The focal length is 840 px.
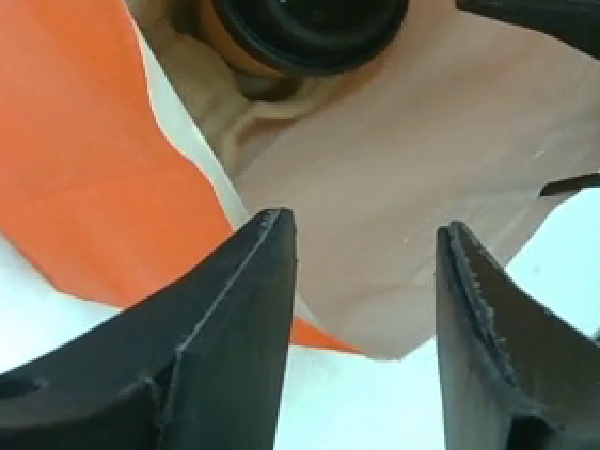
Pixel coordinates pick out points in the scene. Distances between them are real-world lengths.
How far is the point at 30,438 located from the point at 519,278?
48.0 centimetres

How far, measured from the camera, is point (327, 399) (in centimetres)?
45.0

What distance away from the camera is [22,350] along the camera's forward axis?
1.321 ft

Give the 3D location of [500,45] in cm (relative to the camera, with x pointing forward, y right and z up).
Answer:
(30.7, 7.6, 6.8)

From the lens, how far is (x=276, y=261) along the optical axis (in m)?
0.134

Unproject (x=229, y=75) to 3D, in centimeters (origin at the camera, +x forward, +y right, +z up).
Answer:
(40.9, -3.4, 7.3)

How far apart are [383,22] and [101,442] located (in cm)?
30.2

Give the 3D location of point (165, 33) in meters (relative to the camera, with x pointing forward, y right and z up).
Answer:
(0.403, -0.064, 0.092)

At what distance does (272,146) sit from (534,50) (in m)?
0.163

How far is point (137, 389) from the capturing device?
2.98 inches

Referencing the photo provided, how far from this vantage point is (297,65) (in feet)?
1.122

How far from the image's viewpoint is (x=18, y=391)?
0.077 meters

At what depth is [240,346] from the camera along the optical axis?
107mm

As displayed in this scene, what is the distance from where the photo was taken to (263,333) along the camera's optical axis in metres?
0.123

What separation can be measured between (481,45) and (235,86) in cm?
13.7

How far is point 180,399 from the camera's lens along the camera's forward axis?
3.18 inches
